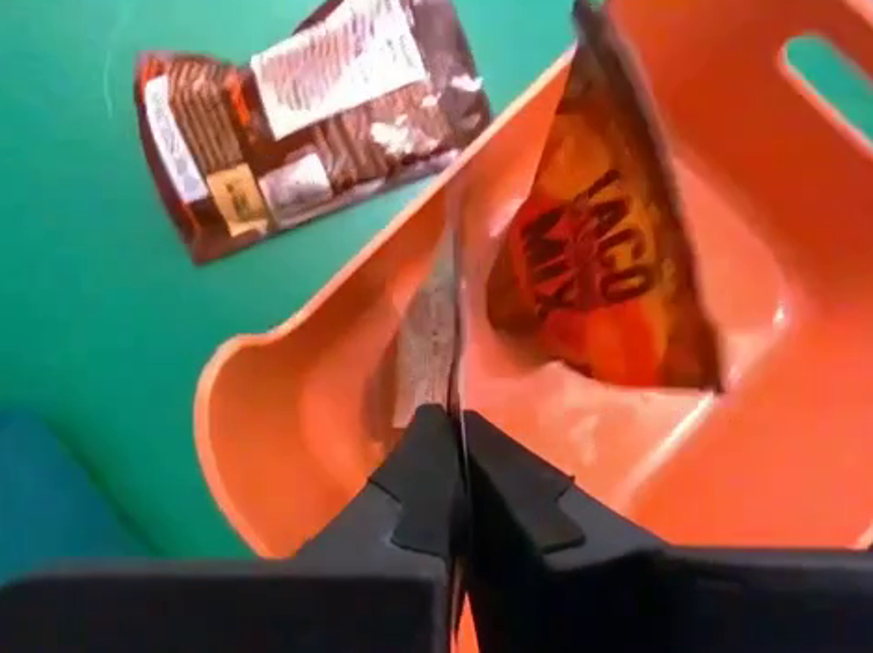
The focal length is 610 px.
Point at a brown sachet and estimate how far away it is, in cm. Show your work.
Position in the image: (280, 136)
Opposite edges: (151, 166), (467, 54)
Apparent span = sqrt((467 - 151)^2 + (166 - 54)^2) = 335 px
Physical span ≈ 12.1 cm
Distance from the camera = focal length * physical span / apparent span = 610 * 12.1 / 335 = 22.0 cm
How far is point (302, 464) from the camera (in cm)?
20.5
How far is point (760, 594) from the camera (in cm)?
3.4
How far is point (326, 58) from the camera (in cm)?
21.1
